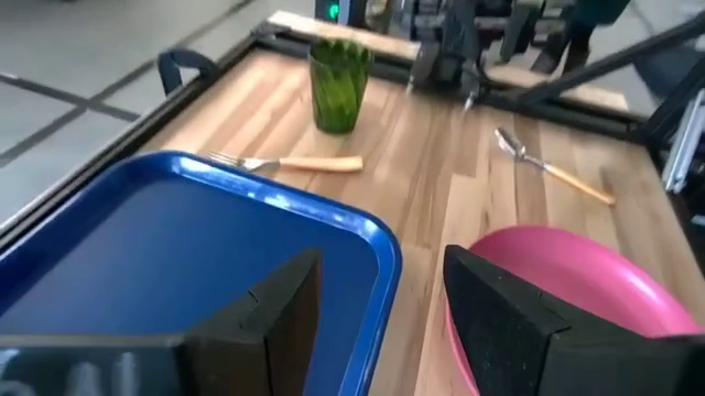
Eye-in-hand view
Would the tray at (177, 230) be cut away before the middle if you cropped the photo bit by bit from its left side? yes
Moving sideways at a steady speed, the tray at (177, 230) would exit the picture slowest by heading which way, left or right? right
